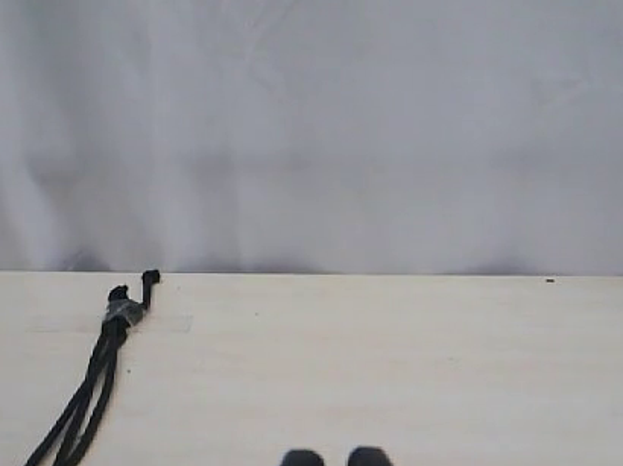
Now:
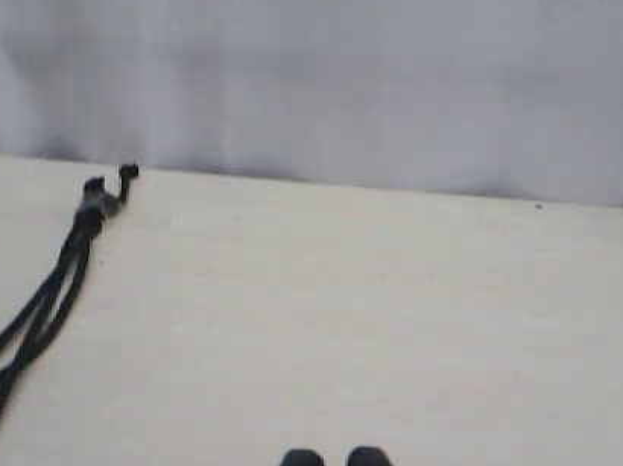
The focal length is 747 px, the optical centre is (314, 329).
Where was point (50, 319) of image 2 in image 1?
[81, 433]
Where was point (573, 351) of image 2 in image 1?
[597, 429]
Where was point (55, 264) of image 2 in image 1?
[84, 377]
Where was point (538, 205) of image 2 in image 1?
[549, 279]
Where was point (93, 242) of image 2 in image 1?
[120, 350]
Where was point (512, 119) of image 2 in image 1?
[516, 200]
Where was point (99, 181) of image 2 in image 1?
[123, 289]
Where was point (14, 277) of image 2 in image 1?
[45, 392]
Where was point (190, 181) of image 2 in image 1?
[209, 281]
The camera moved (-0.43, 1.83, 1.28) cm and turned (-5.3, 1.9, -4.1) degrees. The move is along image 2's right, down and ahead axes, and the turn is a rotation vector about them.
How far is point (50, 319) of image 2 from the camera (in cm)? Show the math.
Same point in image 1: (81, 433)
Lens distortion: small
Corrected for the turn = (81, 433) rotated by (5.3, -1.9, 4.1) degrees = (51, 346)
Parallax in y = 346 - 319 = 27 px
Pixels from centre = 346 - 329 = 17 px
Depth = (focal length * move down - pixels from centre * move ahead) / parallax = (747 * 1.83 - 17 * 1.28) / 27 = (1367.01 - 21.76) / 27 = 1345.25 / 27 = 49.8 cm
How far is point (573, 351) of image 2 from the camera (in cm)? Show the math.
Same point in image 1: (597, 429)
Lens distortion: small
Corrected for the turn = (597, 429) rotated by (5.3, -1.9, 4.1) degrees = (561, 377)
Parallax in y = 377 - 351 = 26 px
Pixels from centre = 377 - 329 = 48 px
Depth = (focal length * move down - pixels from centre * move ahead) / parallax = (747 * 1.83 - 48 * 1.28) / 26 = (1367.01 - 61.44) / 26 = 1305.57 / 26 = 50.2 cm
